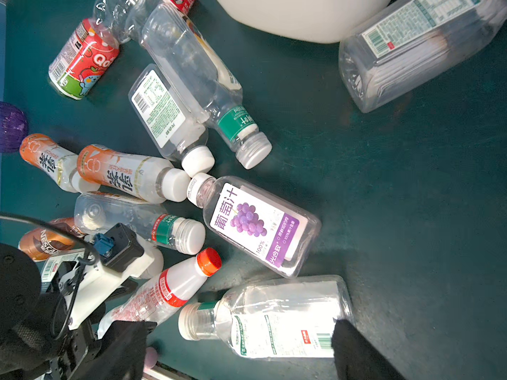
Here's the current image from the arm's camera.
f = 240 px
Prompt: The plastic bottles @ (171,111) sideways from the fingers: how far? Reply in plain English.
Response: The left/right displacement of the plastic bottles @ (171,111) relative to the tool tip is 7.8 centimeters to the left.

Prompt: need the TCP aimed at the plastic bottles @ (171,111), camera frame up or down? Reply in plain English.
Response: In this camera frame, the fingers aim at the plastic bottles @ (171,111) once they move up.

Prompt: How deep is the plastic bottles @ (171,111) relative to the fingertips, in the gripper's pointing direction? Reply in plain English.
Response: The remaining forward travel before the fingers are even with the plastic bottles @ (171,111) is 26.2 centimeters.

